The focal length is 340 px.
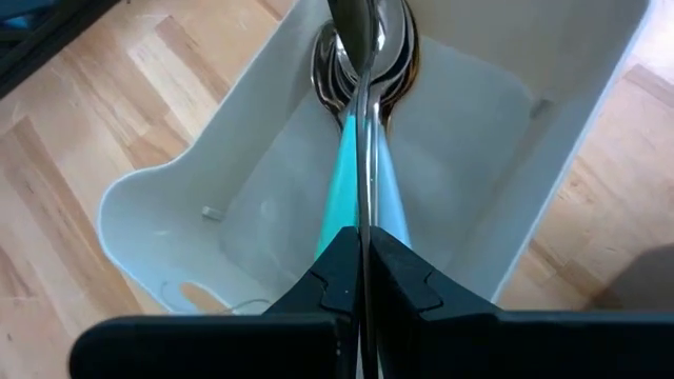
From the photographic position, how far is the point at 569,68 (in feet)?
0.64

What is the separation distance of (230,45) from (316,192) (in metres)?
0.13

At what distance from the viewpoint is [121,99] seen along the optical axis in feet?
0.80

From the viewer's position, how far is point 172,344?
35 mm

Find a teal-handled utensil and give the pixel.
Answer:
[353, 179]

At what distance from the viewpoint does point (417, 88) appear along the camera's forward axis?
205 millimetres

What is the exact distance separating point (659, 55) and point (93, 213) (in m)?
0.35

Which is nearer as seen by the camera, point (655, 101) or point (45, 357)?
point (655, 101)

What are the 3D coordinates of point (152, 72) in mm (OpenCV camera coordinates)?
(-132, -83, 246)

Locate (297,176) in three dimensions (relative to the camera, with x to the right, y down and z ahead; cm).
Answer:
(-2.2, -0.6, 20.2)

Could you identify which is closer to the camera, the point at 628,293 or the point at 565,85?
the point at 628,293

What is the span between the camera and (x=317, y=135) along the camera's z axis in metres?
0.21

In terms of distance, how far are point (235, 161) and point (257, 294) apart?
0.243 ft

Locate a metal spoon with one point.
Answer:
(363, 41)

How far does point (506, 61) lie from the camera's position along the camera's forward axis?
0.663 ft

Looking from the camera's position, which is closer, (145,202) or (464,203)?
(145,202)

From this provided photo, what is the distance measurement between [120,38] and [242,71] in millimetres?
111

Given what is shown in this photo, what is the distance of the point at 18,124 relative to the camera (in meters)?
0.26

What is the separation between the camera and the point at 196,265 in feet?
0.55
